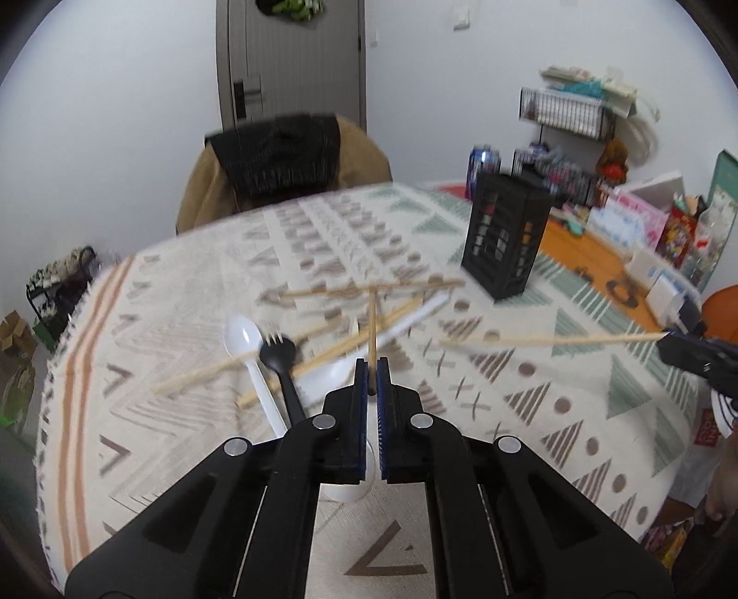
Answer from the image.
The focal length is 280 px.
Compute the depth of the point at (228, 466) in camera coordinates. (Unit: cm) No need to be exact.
roughly 6 cm
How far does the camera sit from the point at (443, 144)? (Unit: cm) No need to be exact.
roughly 112 cm
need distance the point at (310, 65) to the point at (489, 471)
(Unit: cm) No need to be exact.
roughly 185 cm
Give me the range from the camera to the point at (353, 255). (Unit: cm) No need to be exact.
roughly 35 cm
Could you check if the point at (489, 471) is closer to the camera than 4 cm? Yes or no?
no
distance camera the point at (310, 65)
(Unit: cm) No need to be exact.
roughly 122 cm
